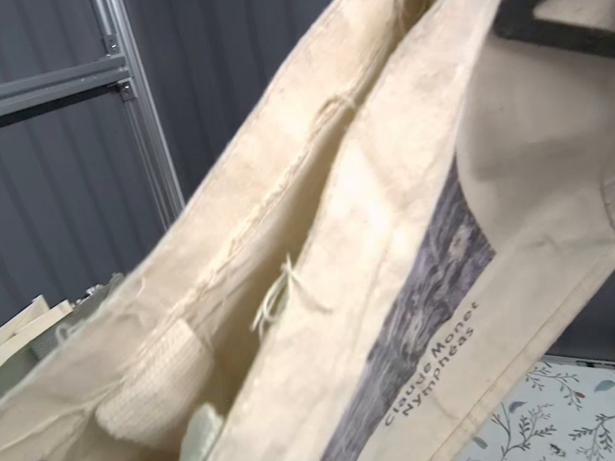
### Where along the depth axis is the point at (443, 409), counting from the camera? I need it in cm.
It's roughly 28.1 cm from the lens.

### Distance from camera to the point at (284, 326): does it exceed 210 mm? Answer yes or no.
no

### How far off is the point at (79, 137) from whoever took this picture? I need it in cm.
Depth: 55.0 cm.

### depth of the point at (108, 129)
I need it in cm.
Roughly 60.3 cm from the viewpoint.

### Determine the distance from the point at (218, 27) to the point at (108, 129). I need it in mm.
That's roughly 217 mm.

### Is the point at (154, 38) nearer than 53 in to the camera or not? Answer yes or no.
yes

